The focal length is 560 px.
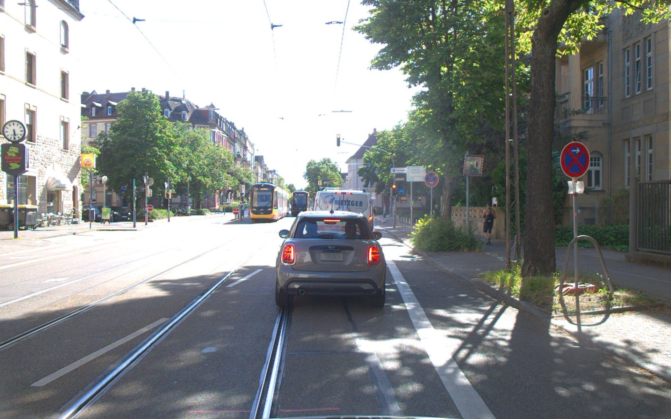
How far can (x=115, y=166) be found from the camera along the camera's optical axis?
61.6 meters

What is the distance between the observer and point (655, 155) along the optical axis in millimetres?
23730

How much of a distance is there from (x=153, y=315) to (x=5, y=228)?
96.5ft

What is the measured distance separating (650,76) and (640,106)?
1260mm

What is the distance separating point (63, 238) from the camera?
29231 mm

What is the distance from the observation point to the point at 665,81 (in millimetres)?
23002

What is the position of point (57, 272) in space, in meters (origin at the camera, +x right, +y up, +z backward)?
(-6.72, -1.51, -13.36)

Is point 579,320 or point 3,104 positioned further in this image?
point 3,104

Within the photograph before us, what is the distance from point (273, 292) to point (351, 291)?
8.04 feet

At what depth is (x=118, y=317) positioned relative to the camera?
776 cm

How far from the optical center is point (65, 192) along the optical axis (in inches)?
1597

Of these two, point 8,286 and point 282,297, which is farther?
point 8,286

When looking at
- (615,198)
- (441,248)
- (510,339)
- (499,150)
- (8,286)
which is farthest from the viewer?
(499,150)

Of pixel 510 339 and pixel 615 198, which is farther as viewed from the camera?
pixel 615 198

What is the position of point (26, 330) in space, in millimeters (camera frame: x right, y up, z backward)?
(-3903, -1473, -6996)

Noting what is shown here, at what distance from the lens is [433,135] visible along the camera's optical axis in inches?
797

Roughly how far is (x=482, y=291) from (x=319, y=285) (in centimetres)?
424

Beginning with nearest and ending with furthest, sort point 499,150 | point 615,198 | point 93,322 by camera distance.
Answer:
1. point 93,322
2. point 615,198
3. point 499,150

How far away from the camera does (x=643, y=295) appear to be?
29.6 ft

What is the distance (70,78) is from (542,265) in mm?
39929

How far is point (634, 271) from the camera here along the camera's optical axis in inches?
493

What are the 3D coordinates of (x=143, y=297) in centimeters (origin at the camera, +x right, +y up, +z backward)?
(-337, -148, -962)

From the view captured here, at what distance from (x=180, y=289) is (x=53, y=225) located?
3217 cm
